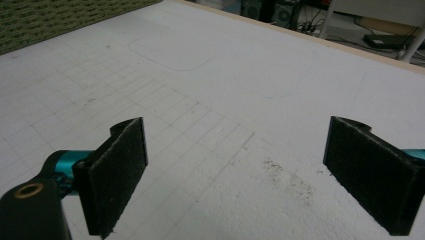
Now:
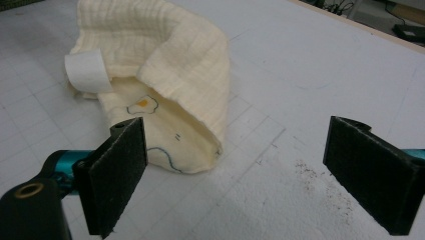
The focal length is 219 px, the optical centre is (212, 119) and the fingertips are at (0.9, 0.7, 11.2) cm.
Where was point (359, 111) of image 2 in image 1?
[318, 112]
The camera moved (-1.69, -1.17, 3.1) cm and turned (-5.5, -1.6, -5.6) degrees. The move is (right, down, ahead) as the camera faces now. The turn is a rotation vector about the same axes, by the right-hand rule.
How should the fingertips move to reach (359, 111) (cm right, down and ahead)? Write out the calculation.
Same point in image 1: (318, 112)
Lens distortion: small
Corrected for the turn = (318, 112) rotated by (5.5, 1.6, 5.6) degrees = (327, 102)
Parallax in x = 327 - 359 = -32 px
Pixels from centre = 327 - 212 = 115 px
Depth = (focal length * move right - pixels from centre * move ahead) / parallax = (219 * (-1.69) - 115 * 3.1) / (-32) = (-370.11 - 356.5) / (-32) = -726.61 / (-32) = 22.7 cm
Right of the camera: about 15.4 cm
Down from the camera: about -0.9 cm
Offset = (right, down, depth) - fingertips = (15.4, -0.9, 22.7) - (0.9, 0.7, 11.2) = (14.5, -1.6, 11.5) cm
Between the fingers? no
